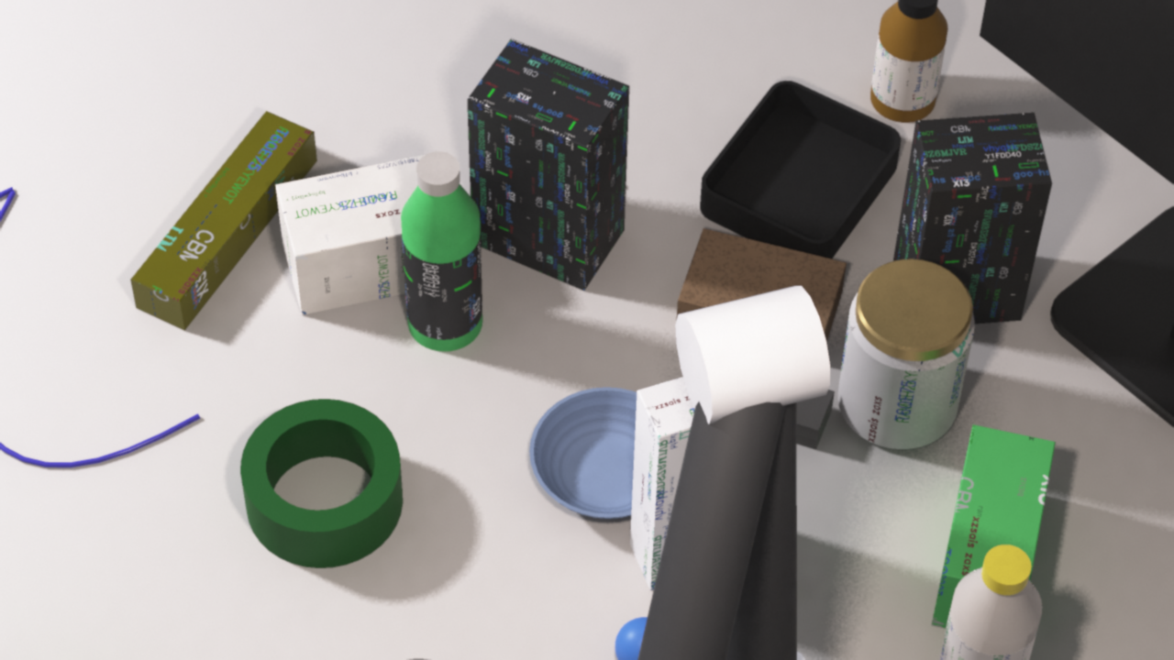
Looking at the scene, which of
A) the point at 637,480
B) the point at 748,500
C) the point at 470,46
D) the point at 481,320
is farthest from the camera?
the point at 470,46

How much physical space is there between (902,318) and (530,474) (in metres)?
0.290

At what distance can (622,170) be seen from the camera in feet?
6.917

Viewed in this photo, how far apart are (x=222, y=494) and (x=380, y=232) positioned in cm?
22.3

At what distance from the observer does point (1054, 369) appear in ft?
6.905

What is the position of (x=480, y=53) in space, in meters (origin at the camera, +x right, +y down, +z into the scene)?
(-0.086, -0.221, 2.282)

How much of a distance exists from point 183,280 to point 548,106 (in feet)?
0.998

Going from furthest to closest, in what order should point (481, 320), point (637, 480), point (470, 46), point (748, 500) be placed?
1. point (470, 46)
2. point (481, 320)
3. point (637, 480)
4. point (748, 500)

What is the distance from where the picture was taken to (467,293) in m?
2.061

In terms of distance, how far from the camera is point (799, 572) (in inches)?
78.70

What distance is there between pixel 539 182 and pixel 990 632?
480mm

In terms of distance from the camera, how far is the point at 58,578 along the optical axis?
1.988 metres

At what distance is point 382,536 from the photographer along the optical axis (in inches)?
78.79

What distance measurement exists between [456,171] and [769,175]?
327 mm

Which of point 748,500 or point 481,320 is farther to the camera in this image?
point 481,320

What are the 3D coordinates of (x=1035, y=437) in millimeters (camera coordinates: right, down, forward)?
(312, 75, 1986)

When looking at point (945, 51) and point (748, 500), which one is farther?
point (945, 51)

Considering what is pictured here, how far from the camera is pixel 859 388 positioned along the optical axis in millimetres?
2021

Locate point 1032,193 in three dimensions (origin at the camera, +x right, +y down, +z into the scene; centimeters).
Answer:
(31.4, -9.6, 200.6)

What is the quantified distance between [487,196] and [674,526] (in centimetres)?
56.3

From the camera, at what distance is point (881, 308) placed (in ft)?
6.504

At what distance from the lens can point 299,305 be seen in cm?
212.8
